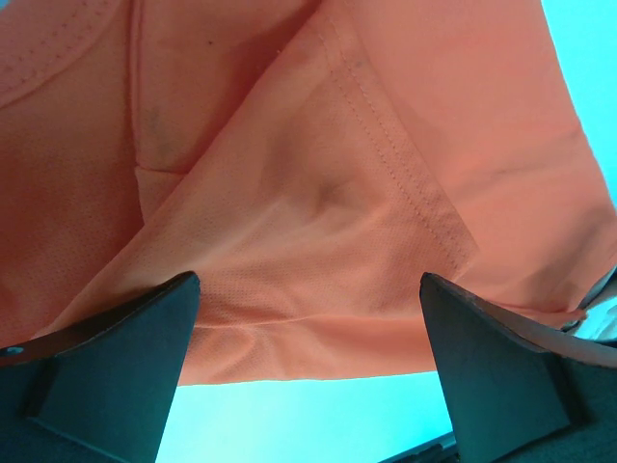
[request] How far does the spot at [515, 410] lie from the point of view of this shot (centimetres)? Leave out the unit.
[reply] 8.0
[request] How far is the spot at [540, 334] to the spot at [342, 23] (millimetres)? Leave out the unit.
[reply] 112
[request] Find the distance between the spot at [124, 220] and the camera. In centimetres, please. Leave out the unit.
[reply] 12.2
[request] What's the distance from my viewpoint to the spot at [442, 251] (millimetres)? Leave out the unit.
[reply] 190
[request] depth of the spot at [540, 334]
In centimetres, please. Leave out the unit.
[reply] 8.6
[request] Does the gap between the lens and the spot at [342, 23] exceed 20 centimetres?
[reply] No
